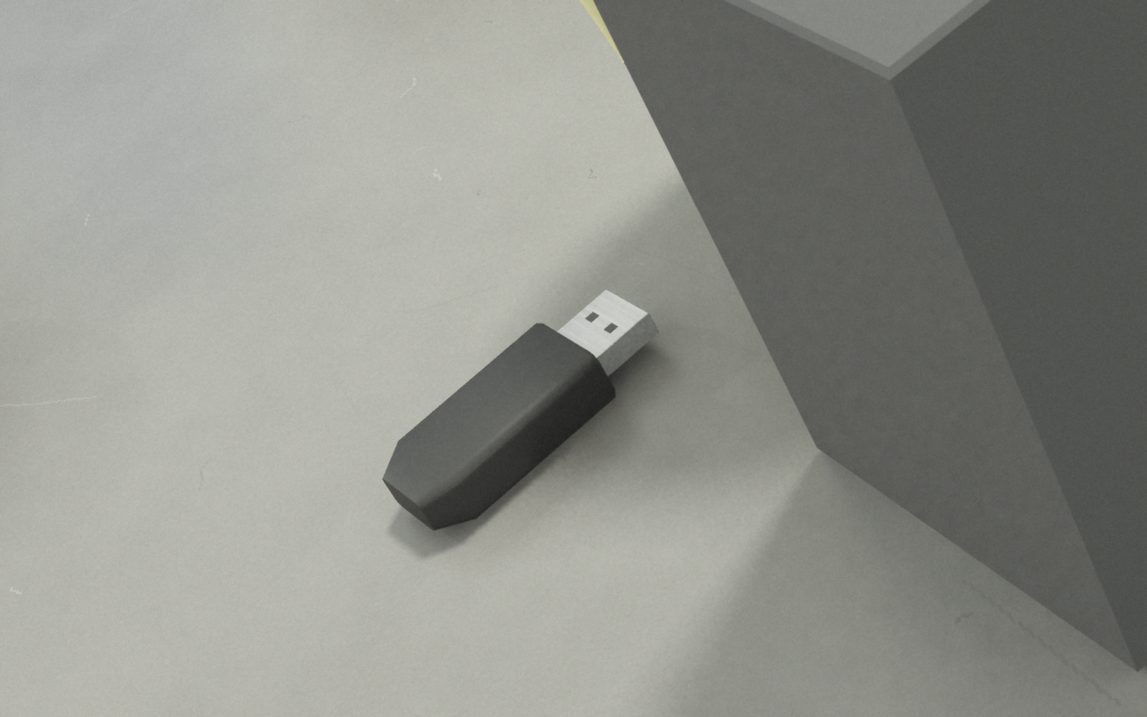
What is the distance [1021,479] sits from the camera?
296 millimetres

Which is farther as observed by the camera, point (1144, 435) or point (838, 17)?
point (1144, 435)

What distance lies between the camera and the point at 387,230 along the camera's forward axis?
45.0 centimetres

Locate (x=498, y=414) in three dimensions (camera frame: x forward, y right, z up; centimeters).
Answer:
(38.2, -1.2, -0.9)

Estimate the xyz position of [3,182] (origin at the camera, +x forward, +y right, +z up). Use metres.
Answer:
(0.524, -0.121, 0.037)

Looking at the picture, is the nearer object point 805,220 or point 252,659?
point 805,220

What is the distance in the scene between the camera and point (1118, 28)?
264 millimetres

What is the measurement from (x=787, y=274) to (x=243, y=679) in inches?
4.49

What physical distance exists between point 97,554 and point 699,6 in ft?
0.59

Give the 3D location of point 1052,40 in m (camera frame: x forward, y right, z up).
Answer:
(0.260, 0.050, 0.033)

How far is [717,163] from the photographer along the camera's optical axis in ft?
1.03

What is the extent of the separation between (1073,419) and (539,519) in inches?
4.43

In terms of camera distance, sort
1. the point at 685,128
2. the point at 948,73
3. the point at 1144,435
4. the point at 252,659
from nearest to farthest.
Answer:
the point at 948,73 → the point at 1144,435 → the point at 685,128 → the point at 252,659

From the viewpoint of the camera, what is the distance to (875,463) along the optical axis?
34.2cm

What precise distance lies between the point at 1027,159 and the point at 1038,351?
24 millimetres

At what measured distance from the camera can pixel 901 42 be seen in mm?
253

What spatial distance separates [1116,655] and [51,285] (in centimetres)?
25.0

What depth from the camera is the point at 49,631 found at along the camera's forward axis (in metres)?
0.41

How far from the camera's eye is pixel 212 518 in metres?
0.41

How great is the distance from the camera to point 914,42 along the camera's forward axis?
9.91 inches

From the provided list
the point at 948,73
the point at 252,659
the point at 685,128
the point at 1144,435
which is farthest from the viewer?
the point at 252,659
